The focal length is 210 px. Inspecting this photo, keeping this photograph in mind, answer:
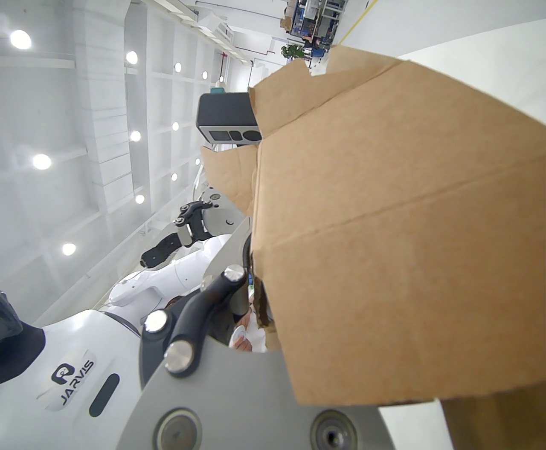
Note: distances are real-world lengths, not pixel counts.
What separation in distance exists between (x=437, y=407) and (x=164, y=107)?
5.91 m

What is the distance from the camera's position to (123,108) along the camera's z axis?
3.99 meters

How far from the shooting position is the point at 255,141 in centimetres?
17.5

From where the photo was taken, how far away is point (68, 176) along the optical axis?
3.52 m

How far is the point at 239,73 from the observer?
19.074 feet

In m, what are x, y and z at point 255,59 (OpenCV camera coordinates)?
(-0.403, -4.345, 5.490)

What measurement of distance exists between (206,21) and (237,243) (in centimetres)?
577.7

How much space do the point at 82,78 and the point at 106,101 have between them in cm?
50.5

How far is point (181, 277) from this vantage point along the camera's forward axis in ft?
1.73

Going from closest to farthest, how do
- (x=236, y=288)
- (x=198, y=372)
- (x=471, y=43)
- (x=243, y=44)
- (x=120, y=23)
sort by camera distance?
(x=198, y=372), (x=236, y=288), (x=471, y=43), (x=120, y=23), (x=243, y=44)

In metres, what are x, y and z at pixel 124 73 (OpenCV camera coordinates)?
(-2.889, -2.794, 3.764)

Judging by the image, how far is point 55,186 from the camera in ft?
11.01

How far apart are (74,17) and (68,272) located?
14.715 feet

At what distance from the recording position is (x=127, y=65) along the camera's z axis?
381.1 centimetres

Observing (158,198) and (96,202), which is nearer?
(96,202)

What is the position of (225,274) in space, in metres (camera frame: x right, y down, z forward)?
(-0.018, 0.024, 0.081)

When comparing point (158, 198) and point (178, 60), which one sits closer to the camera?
point (178, 60)

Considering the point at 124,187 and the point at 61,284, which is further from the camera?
the point at 124,187

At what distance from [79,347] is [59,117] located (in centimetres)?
475.0

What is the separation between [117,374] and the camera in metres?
0.34

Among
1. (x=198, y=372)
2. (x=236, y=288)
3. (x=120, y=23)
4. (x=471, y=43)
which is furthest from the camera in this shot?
(x=120, y=23)

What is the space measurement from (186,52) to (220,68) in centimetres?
144.3

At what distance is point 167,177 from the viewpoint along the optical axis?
563.8cm
